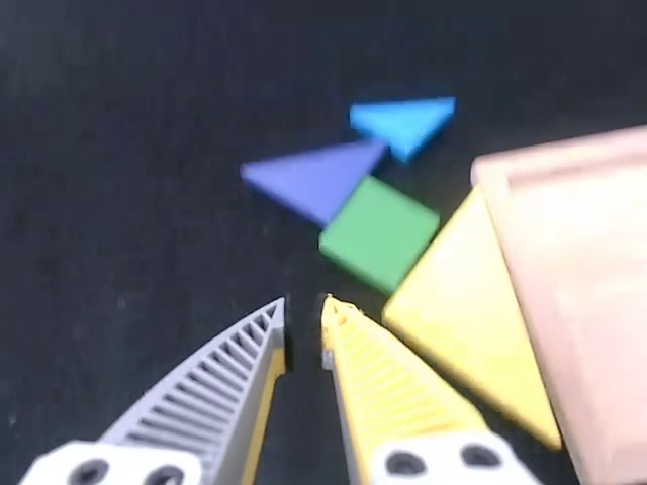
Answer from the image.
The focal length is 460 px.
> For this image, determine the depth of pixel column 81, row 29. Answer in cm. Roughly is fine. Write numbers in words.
Twenty-six centimetres
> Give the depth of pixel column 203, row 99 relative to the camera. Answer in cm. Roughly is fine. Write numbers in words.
Twenty-three centimetres
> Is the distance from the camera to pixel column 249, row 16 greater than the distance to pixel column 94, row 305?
Yes
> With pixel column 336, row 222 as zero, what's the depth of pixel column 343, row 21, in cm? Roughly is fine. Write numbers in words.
Six centimetres
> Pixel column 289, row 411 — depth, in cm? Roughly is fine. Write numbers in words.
Sixteen centimetres
